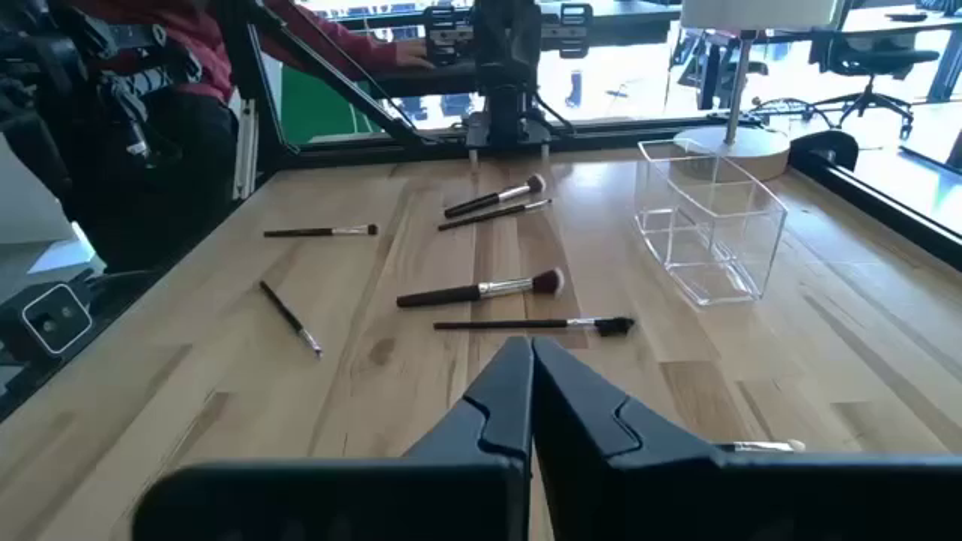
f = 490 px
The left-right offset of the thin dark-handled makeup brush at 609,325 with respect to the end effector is 79 millimeters to the right.
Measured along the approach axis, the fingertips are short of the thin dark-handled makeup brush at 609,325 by 233 millimeters.
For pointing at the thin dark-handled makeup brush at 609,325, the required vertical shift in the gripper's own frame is down.
